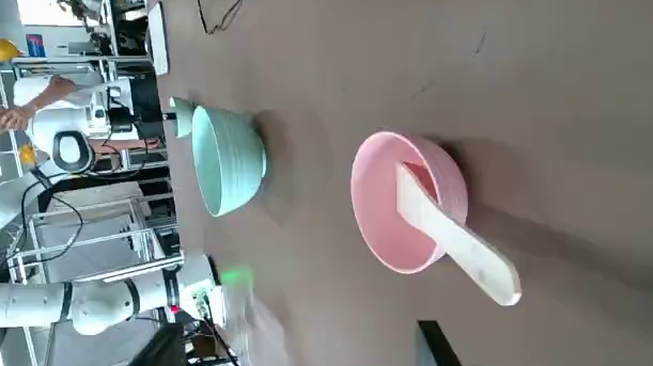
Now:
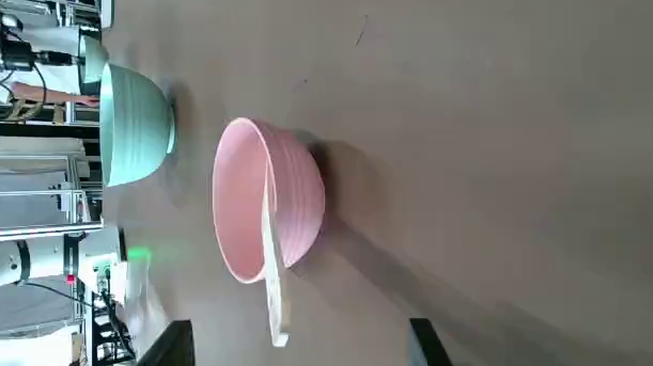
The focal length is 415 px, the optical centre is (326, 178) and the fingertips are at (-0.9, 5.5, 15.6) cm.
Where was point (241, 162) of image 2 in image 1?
[377, 170]
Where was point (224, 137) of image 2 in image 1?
[362, 151]
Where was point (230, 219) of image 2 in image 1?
[372, 221]
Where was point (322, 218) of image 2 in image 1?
[467, 207]
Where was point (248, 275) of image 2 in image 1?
[410, 267]
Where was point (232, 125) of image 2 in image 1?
[371, 139]
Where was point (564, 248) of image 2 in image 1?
out of view
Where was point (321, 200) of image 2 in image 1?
[464, 191]
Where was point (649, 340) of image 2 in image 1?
out of view
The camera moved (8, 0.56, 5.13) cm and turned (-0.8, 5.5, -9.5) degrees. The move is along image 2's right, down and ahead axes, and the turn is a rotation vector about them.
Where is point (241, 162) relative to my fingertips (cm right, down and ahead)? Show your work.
Match in image 1: (377, 170)
Lens distortion: small
Corrected for the turn = (377, 170) rotated by (0.8, -5.5, 9.5) degrees = (338, 169)
Shift in x = 338 − 241 = 97 px
Pixels from centre = 338 − 326 = 12 px
Depth = (focal length × move right − pixels from centre × move ahead) ÷ shift = (415 × 8 − 12 × 5.13) ÷ 97 = (3320 − 61.56) ÷ 97 = 3258.44 ÷ 97 = 33.6 cm
Right of the camera = (x − centre x) × depth ÷ focal length = (241 − 326) × 33.6 ÷ 415 = -6.9 cm
Down from the camera = (y − centre y) × depth ÷ focal length = (162 − 178) × 33.6 ÷ 415 = -1.3 cm
Offset = (right, down, depth) − fingertips = (-6.9, -1.3, 33.6) − (-0.9, 5.5, 15.6) = (-6.0, -6.8, 18.0) cm
Would closing now pinch that exact spot? no
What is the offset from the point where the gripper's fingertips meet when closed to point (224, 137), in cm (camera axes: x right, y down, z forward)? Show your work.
Match in image 1: (362, 151)
Lens distortion: small
Corrected for the turn = (362, 151) rotated by (0.8, -5.5, 9.5) degrees = (327, 148)
Shift in x = 327 − 224 = 103 px
Pixels from centre = 327 − 326 = 1 px
Depth = (focal length × move right − pixels from centre × move ahead) ÷ shift = (415 × 8 − 1 × 5.13) ÷ 103 = (3320 − 5.13) ÷ 103 = 3314.87 ÷ 103 = 32.2 cm
Right of the camera = (x − centre x) × depth ÷ focal length = (224 − 326) × 32.2 ÷ 415 = -7.9 cm
Down from the camera = (y − centre y) × depth ÷ focal length = (137 − 178) × 32.2 ÷ 415 = -3.2 cm
Offset = (right, down, depth) − fingertips = (-7.9, -3.2, 32.2) − (-0.9, 5.5, 15.6) = (-7.0, -8.7, 16.6) cm
Would closing now pinch that exact spot? no
